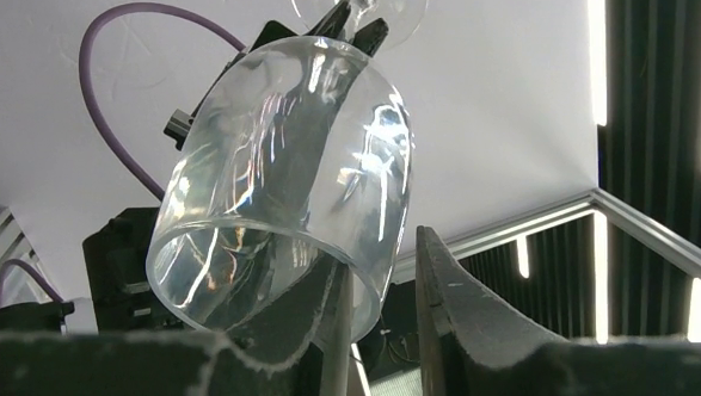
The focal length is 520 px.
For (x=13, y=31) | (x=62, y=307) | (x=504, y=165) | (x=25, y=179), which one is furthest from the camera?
(x=504, y=165)

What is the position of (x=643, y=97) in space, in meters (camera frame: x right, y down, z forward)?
(1.317, -0.453, 2.189)

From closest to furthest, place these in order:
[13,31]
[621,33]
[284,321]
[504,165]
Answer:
[284,321], [13,31], [504,165], [621,33]

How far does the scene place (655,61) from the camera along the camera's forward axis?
205.3 cm

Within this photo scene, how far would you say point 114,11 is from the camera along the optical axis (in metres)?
0.668

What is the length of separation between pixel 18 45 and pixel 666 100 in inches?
87.93

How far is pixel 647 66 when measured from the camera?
2.106 meters

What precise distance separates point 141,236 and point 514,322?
312 millimetres

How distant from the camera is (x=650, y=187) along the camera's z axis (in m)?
2.289

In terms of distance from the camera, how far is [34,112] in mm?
702

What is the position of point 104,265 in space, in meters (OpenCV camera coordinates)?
(-0.156, 0.043, 0.345)

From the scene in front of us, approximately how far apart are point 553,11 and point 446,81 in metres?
0.205

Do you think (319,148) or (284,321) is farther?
(319,148)

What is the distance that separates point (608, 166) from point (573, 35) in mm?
1998

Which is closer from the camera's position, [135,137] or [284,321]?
[284,321]

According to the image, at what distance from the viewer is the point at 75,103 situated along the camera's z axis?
708 millimetres

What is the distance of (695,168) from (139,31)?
7.013 ft

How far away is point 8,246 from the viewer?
72.9 cm

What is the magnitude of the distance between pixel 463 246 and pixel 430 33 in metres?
0.379

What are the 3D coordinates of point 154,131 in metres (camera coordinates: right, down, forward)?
(-0.272, -0.093, 0.742)

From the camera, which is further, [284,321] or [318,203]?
[318,203]

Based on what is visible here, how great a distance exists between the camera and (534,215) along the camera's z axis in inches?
36.76

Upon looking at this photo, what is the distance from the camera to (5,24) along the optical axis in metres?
0.655
